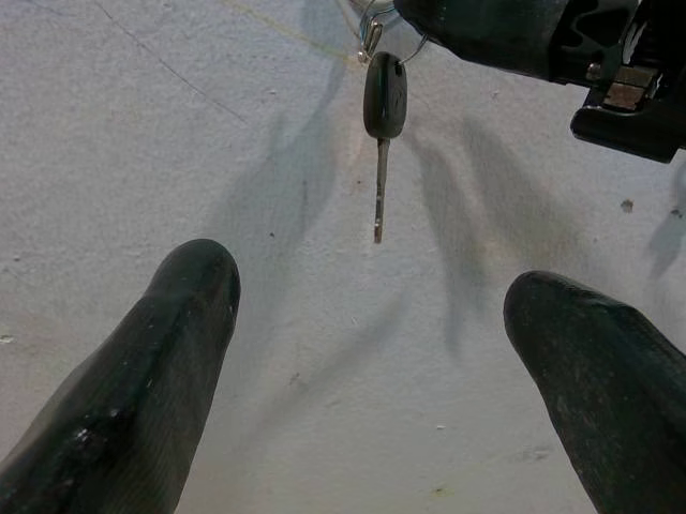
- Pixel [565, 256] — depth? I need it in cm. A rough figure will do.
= 26
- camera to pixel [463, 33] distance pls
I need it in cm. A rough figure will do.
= 12
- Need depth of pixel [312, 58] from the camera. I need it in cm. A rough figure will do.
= 20
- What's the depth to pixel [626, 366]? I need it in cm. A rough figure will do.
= 7
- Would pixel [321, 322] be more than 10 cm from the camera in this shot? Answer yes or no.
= Yes.
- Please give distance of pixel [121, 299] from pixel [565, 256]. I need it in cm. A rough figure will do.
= 25
